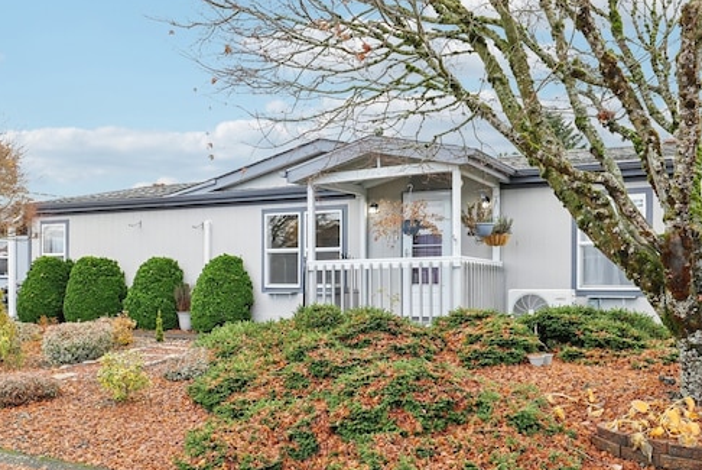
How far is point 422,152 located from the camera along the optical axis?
393 inches

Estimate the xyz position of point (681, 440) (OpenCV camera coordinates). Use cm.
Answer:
(215, 133, 469)

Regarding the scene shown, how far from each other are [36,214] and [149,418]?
11.2 metres

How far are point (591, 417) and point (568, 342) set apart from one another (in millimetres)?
2983

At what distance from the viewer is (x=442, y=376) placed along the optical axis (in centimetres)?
563

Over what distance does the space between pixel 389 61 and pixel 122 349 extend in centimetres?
673

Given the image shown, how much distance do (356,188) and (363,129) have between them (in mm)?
6164

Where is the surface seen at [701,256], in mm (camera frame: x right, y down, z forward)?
(2496, 154, 5132)

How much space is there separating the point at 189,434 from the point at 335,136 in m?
2.79

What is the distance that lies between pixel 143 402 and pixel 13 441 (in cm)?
122

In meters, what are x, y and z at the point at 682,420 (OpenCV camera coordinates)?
(2.28, 1.27, 4.97)

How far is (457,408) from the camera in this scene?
17.3ft

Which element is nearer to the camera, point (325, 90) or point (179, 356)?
point (325, 90)

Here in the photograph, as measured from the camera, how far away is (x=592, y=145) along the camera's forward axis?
19.2 ft

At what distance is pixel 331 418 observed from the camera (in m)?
5.33

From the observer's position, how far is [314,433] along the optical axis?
5.30 m

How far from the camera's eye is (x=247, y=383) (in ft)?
22.2

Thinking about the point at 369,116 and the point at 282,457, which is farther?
the point at 369,116

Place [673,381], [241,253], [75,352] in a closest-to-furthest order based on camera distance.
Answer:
[673,381]
[75,352]
[241,253]

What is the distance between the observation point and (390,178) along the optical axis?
12.5 m

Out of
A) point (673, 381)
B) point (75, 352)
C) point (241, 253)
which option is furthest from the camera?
point (241, 253)

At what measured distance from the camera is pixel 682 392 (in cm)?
541

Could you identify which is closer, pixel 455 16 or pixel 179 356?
pixel 455 16
